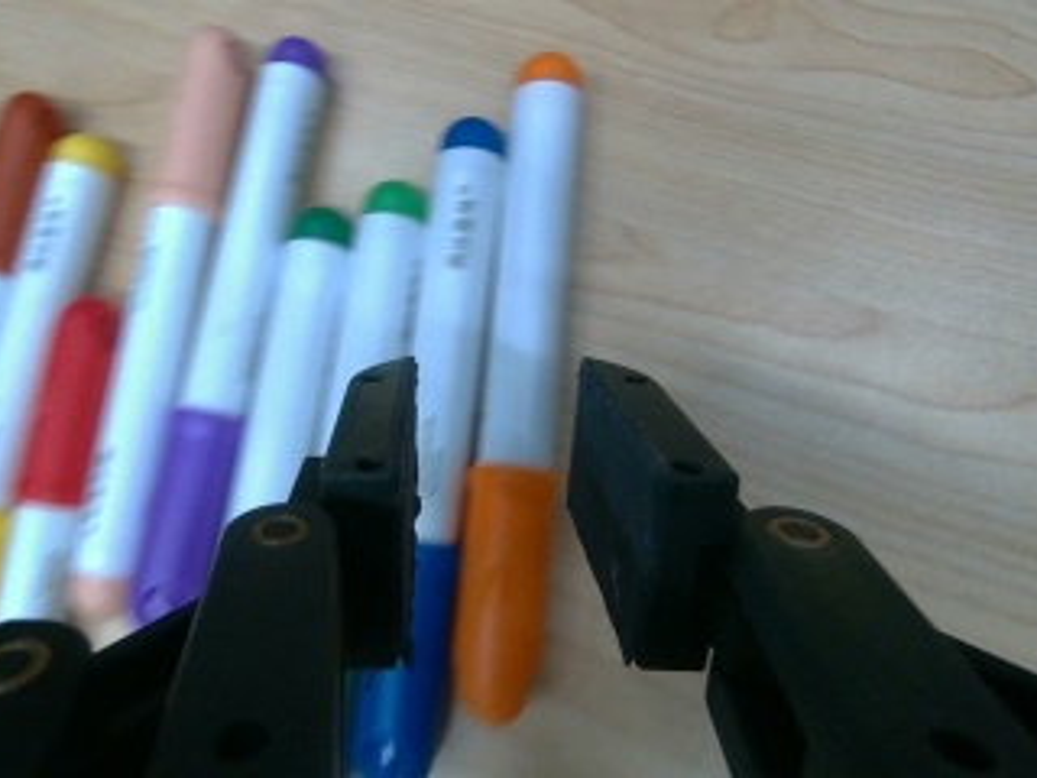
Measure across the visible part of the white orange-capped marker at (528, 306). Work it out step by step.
Real span: about 13.4 cm
Edges: (489, 721), (553, 53)
Span in the image = sqrt((553 - 489)^2 + (721 - 53)^2) = 671 px
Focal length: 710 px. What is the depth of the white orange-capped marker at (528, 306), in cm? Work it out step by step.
Depth = focal length * real span / span in the image = 710 * 13.4 / 671 = 14.2 cm
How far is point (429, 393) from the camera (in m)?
0.139
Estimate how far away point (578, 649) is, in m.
0.139
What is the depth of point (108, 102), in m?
0.182
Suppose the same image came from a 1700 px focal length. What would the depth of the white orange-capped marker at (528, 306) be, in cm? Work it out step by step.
Depth = focal length * real span / span in the image = 1700 * 13.4 / 671 = 33.9 cm
